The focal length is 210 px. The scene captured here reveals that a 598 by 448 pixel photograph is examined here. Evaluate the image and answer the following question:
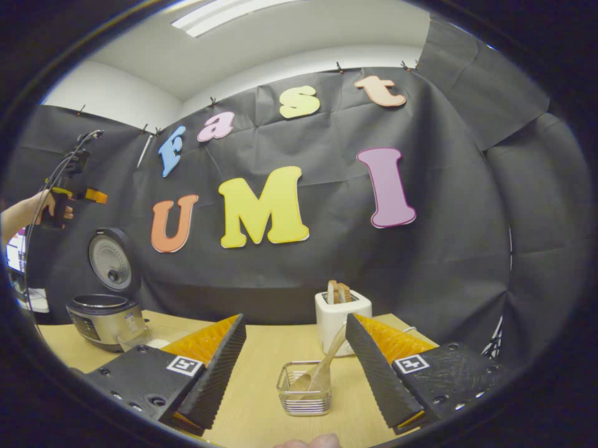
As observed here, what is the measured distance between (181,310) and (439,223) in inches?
44.70

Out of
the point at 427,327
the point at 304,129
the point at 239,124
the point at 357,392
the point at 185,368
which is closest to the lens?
the point at 185,368

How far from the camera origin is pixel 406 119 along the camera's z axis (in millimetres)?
662

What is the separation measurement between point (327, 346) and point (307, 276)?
287 mm

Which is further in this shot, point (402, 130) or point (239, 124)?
point (239, 124)

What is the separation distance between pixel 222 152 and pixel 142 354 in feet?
3.229

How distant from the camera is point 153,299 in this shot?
80.2cm

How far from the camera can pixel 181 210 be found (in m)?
0.858

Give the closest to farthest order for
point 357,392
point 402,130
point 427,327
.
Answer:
1. point 357,392
2. point 427,327
3. point 402,130

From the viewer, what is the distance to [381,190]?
64.5cm

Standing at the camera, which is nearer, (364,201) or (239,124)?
(364,201)

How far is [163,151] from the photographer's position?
1.031 metres

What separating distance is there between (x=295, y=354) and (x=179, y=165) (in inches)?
44.11

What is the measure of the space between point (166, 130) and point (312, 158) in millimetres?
1154

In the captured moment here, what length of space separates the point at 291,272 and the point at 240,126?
2.687ft

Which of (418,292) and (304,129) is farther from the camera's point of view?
(304,129)

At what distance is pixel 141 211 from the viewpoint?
36.60 inches

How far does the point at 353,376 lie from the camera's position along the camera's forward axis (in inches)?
11.51

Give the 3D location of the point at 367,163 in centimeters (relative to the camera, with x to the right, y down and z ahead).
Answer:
(24.1, -24.9, 67.5)

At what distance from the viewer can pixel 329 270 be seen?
2.125 ft

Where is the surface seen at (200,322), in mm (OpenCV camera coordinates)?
(-416, 462, 702)

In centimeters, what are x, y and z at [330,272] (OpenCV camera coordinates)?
(10.4, 17.8, 64.6)

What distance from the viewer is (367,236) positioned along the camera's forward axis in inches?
25.04
